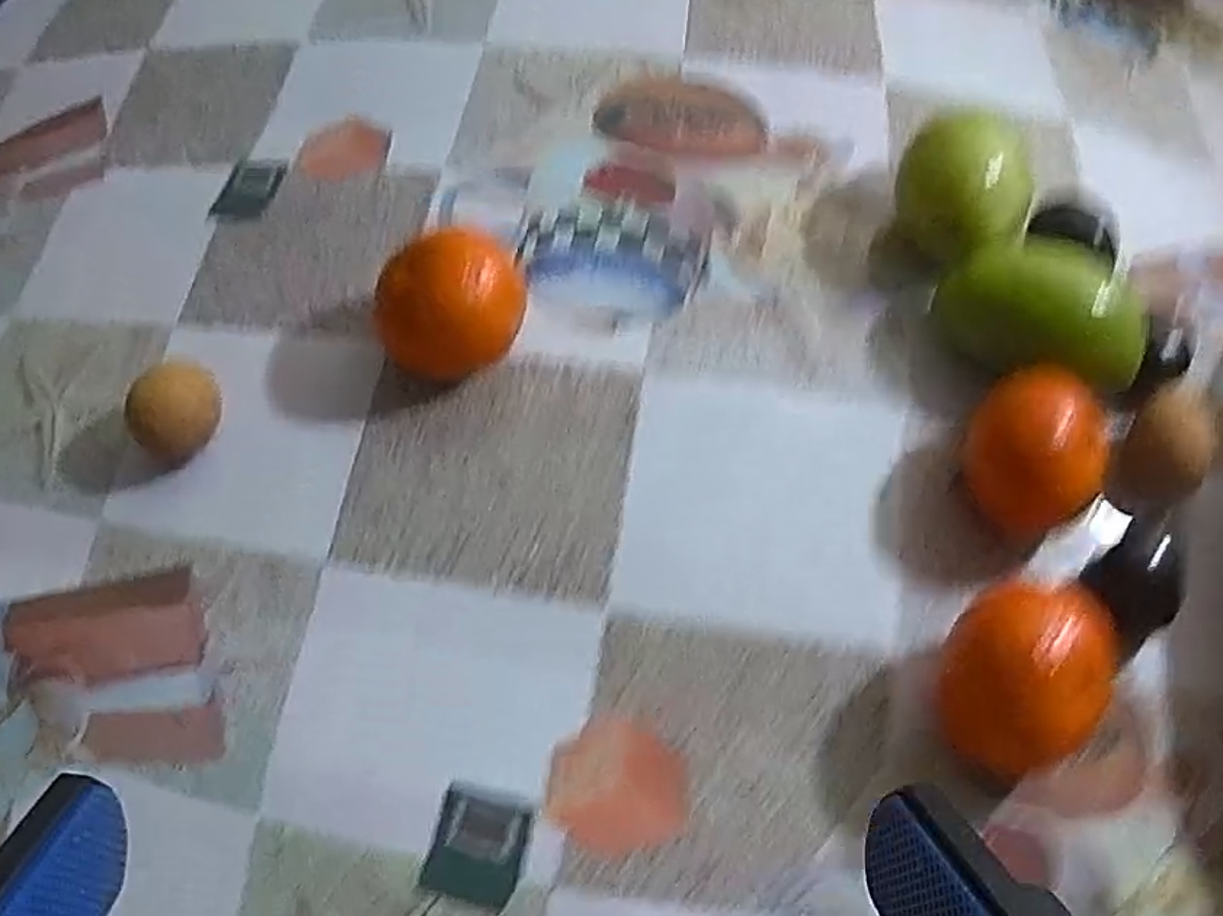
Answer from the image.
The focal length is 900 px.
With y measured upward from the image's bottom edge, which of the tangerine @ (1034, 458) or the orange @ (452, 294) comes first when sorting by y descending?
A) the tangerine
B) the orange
B
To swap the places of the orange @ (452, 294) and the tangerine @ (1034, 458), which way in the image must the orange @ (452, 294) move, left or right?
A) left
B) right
B
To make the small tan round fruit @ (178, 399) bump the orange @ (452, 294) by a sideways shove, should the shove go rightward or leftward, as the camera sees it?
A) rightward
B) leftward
A
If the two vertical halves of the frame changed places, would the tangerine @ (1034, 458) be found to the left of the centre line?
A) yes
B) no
A
